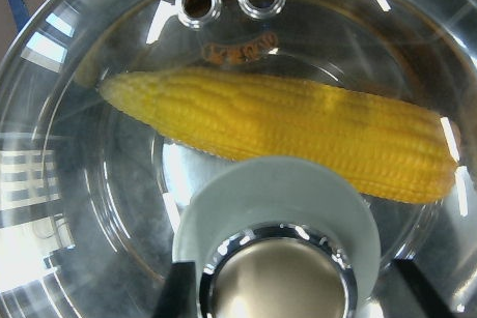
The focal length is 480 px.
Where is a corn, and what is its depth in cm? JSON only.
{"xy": [385, 144], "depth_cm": 22.4}
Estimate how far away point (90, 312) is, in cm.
22.7
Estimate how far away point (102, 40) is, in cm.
19.8
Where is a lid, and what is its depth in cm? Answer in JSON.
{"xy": [316, 35], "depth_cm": 24.7}
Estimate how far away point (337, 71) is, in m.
0.260
